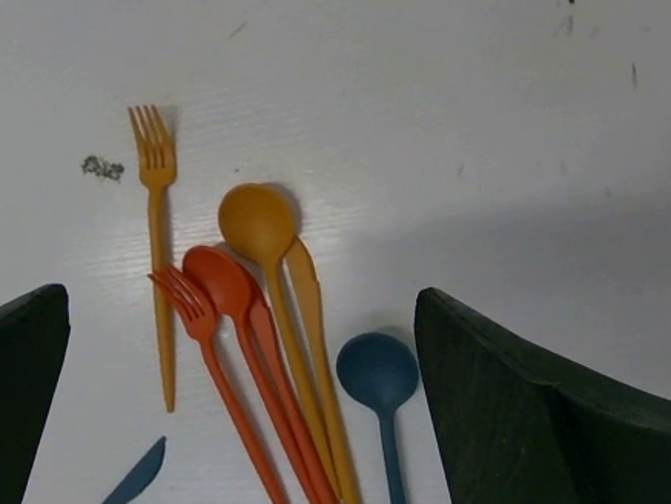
**Question:** With the gripper at the image centre, which of its sides is more likely to bump the fork at <154, 140>, left or right?
**Answer:** Left.

**Question:** If the fork at <154, 140> started tipping sideways toward the blue utensil at <376, 366>, which side of the fork at <154, 140>, right or left as the camera sees it, would need a brace?
**Answer:** Right.

**Question:** Is 'go left' good advice for getting the gripper to the blue utensil at <376, 366>, judging by the camera view?
**Answer:** No.

